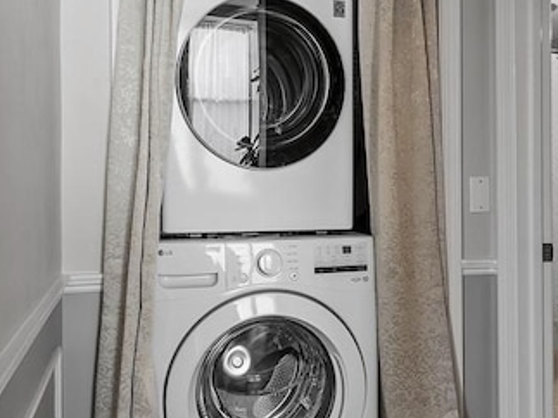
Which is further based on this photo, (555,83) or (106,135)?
(555,83)

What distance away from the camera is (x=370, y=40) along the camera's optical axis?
6.86 ft

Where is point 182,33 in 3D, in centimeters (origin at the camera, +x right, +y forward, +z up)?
(-28, 197, 52)

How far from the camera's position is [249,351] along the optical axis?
6.82ft

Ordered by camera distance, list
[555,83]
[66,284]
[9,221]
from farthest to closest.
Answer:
[555,83] > [66,284] > [9,221]

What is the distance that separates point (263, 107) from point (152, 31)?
418 mm

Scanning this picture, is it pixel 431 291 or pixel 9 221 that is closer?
pixel 9 221

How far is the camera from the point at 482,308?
88.4 inches

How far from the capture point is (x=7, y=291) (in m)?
1.13

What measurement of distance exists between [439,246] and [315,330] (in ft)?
1.56

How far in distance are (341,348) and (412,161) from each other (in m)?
0.61

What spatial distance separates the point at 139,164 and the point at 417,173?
85cm

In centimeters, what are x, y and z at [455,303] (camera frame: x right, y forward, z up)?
(58, 222, -31)

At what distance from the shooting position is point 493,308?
2.24 metres

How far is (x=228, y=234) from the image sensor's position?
81.2 inches

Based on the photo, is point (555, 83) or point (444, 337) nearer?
point (444, 337)

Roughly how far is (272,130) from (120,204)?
518 millimetres

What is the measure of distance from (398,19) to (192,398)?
1307 mm

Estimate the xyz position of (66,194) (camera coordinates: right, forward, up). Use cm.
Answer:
(-61, 197, 4)

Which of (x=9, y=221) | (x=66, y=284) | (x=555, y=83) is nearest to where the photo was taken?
(x=9, y=221)

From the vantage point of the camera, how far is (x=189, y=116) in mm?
2005

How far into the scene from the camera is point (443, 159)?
219 cm

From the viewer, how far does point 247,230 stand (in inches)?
80.4
